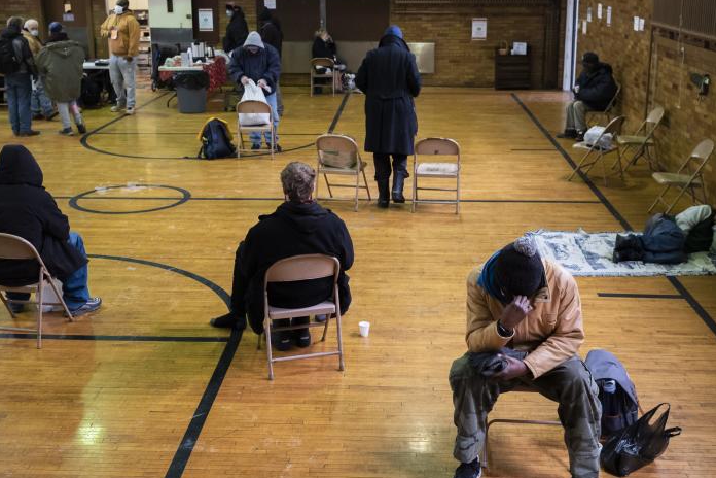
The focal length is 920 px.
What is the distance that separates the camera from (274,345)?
5.62 m

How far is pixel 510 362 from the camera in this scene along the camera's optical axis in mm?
3888

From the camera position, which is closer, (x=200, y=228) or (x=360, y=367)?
(x=360, y=367)

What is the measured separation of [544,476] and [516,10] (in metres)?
14.5

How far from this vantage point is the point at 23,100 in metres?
12.3

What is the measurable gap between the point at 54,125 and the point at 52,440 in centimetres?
974

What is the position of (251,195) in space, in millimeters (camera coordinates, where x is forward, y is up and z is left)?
(9261, 441, 1075)

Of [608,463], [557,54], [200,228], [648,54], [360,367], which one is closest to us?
[608,463]

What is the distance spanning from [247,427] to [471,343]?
138 cm

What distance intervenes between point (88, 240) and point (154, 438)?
3.62 meters

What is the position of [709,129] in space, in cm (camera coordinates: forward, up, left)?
(883, 103, -329)

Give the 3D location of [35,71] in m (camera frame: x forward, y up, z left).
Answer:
(12.29, 2.27, 4.38)

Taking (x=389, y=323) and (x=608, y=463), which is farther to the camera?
(x=389, y=323)

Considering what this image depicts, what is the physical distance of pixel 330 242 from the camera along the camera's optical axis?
5153 mm

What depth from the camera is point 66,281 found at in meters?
6.06

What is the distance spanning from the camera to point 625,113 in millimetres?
12118

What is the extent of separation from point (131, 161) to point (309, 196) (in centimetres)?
630

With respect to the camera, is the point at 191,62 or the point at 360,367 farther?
the point at 191,62

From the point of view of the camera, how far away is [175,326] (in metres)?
5.97

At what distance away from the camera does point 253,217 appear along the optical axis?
27.7ft

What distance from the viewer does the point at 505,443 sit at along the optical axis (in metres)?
4.57

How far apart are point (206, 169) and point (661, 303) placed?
568 centimetres

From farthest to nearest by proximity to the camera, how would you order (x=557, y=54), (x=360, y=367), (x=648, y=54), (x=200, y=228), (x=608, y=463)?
(x=557, y=54)
(x=648, y=54)
(x=200, y=228)
(x=360, y=367)
(x=608, y=463)
